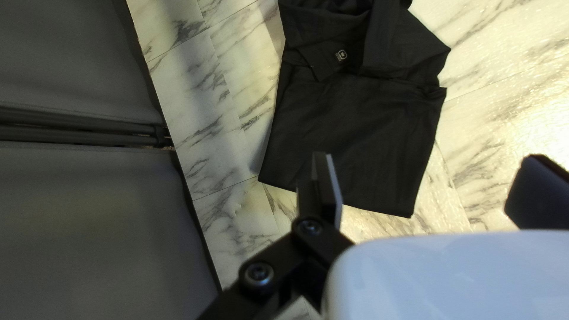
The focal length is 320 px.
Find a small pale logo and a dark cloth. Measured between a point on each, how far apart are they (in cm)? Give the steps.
Small pale logo: pixel (340, 54), depth ≈ 53.5 cm
Dark cloth: pixel (360, 93), depth ≈ 53.0 cm
Difference across the image ≈ 7.3 cm
Depth difference = 53.5 - 53.0 = 0.5 cm
Straight-line distance = √(difference across the image² + depth difference²) = √(7.3² + 0.5²) = 7.3 cm
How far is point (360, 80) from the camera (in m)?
0.532
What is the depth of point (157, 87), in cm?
67.1
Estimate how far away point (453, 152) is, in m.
0.508
